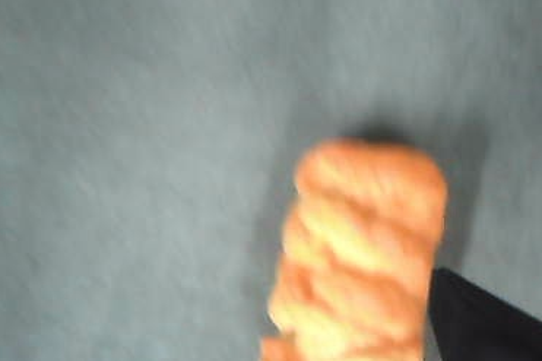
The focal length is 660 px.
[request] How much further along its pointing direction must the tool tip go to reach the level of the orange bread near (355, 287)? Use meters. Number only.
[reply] 0.092
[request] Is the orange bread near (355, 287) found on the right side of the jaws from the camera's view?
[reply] Yes
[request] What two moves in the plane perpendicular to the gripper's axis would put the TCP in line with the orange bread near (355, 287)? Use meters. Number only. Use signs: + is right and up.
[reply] 0.056, -0.062
